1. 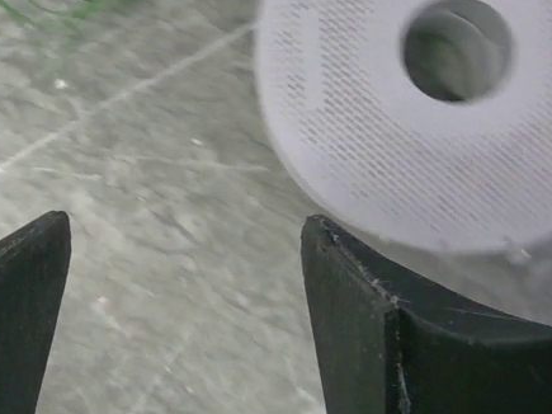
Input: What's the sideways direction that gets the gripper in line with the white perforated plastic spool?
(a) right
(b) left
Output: (a) right
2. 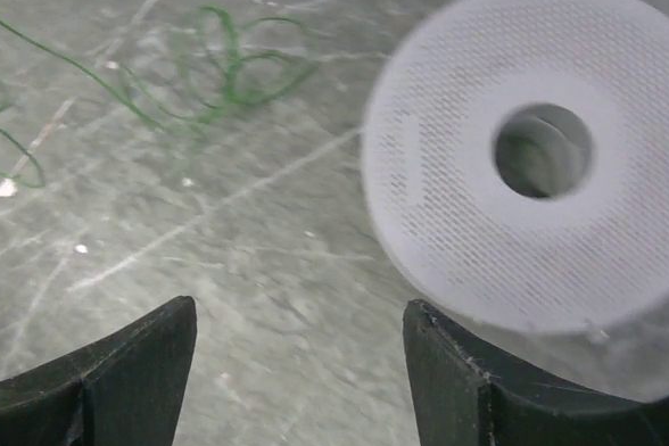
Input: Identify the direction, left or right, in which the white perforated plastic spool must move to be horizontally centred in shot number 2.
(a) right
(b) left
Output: (b) left
